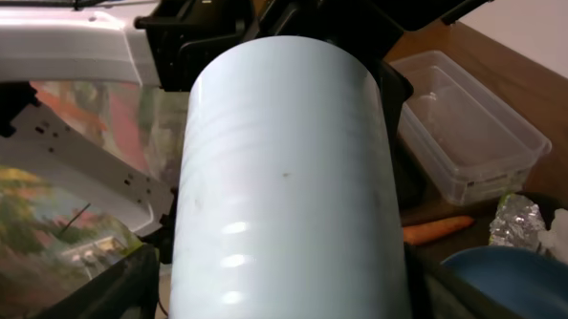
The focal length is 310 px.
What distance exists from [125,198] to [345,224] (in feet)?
1.188

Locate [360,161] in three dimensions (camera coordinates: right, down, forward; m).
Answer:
(0.019, 0.001, 0.078)

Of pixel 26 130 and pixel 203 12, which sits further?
pixel 26 130

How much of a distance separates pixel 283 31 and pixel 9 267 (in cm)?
173.0

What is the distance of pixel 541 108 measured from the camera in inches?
23.01

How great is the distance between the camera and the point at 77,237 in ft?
4.194

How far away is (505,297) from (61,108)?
1.093 metres

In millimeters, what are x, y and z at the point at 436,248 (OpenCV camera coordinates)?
(220, 129, 451)

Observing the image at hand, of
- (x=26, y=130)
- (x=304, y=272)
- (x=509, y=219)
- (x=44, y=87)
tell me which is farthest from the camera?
(x=44, y=87)

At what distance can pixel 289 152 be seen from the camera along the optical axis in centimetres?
7.3

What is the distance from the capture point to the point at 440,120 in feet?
2.051

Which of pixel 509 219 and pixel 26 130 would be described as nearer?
pixel 26 130

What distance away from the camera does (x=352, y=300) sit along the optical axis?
61 millimetres

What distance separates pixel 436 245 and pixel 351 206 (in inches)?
17.72

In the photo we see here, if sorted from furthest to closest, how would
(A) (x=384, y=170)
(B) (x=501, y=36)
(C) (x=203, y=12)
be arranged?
(B) (x=501, y=36) > (C) (x=203, y=12) > (A) (x=384, y=170)

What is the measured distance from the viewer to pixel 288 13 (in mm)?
142

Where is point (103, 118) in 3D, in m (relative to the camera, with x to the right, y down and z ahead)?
(-0.552, -0.125, 0.934)

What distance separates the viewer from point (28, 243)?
4.048 feet

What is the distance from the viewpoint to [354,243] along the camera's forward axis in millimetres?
67

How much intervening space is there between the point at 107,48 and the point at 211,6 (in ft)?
0.267

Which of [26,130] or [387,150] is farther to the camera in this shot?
[26,130]

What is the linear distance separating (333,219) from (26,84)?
0.375 meters

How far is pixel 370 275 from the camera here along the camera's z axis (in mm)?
65
